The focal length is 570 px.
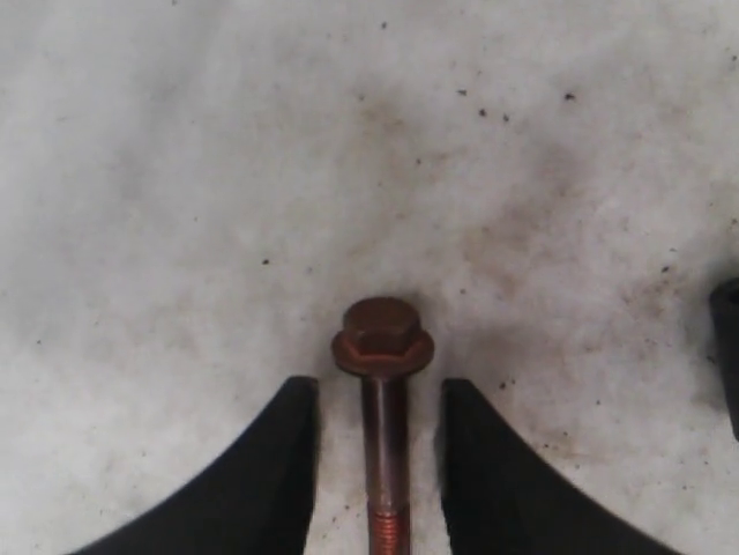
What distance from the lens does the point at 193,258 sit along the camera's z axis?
123 millimetres

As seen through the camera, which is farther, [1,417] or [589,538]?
[1,417]

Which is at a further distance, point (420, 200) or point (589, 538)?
point (420, 200)

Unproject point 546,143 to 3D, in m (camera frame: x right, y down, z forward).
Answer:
(0.036, -0.022, 0.116)

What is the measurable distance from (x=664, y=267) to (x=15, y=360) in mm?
145

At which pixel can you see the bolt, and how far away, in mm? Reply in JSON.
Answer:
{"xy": [383, 342], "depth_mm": 114}

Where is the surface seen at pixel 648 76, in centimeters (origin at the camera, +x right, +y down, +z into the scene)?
(5.4, -3.4, 11.2)

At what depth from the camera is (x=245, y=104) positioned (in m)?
0.11

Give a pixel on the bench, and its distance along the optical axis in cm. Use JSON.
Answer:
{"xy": [174, 172], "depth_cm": 11.7}

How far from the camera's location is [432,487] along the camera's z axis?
14.2 centimetres

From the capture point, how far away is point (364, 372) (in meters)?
0.11

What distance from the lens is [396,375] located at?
11.4 cm

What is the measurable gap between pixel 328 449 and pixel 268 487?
66mm

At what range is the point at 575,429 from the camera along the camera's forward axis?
0.451ft

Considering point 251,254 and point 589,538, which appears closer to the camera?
point 589,538

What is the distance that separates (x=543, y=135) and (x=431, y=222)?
2.8cm

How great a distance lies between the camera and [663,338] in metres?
0.13

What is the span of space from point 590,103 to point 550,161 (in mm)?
13

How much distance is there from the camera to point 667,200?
12.0cm
